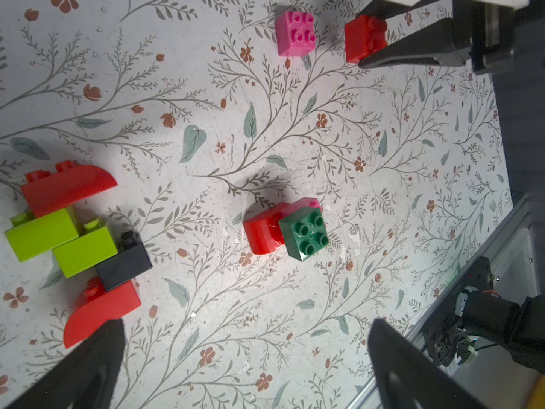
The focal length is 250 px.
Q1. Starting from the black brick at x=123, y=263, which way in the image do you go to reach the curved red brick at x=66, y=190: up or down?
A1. up

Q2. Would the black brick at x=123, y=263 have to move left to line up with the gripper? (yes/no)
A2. no

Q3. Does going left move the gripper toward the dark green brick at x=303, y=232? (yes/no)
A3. no

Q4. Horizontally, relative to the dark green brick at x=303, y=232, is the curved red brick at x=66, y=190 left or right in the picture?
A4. left

